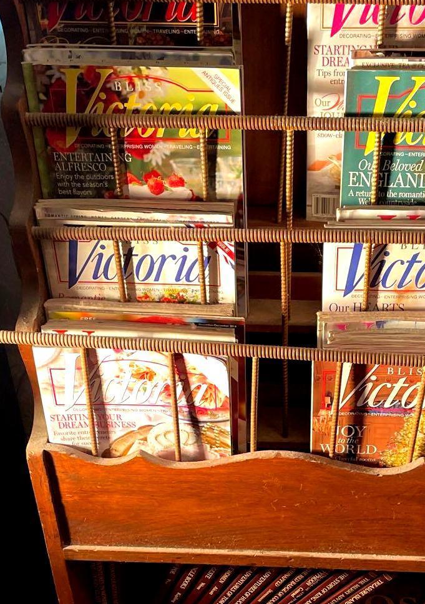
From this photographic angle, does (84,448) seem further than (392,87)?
Yes

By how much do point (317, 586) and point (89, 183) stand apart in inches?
29.5

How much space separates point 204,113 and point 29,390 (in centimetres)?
88

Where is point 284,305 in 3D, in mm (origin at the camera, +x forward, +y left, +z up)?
(1072, -100, -6)

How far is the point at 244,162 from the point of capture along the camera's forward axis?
1.03m

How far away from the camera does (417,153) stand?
3.23 ft

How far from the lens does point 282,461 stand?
1052 mm

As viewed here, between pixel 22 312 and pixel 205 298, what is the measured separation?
0.24 m

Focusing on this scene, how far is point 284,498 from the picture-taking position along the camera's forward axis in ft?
3.57

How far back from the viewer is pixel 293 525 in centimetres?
111

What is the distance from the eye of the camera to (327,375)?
1.06 meters

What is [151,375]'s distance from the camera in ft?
3.60

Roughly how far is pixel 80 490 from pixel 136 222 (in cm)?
40

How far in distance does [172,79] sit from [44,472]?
0.56 m

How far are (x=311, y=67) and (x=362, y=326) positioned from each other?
1.14 feet

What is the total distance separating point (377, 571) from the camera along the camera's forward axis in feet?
4.06

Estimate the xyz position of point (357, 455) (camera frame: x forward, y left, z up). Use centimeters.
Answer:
(110, -21, -22)

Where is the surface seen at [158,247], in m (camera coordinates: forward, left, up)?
(1.05, 0.07, 0.07)

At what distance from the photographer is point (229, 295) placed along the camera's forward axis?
107 centimetres
